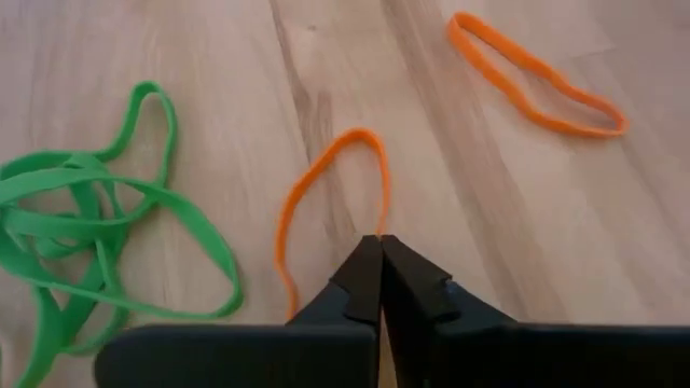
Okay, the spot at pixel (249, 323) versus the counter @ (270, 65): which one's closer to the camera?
The spot at pixel (249, 323) is the nearer one.
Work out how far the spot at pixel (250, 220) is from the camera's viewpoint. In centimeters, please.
Approximately 11 cm.
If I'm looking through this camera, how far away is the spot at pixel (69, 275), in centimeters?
Its depth is about 10 cm.
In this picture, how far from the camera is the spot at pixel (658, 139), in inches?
About 5 in from the camera.
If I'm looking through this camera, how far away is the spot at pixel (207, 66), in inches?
Around 5 in.
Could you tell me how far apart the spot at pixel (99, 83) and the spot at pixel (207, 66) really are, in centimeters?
Straight line: 4 cm.
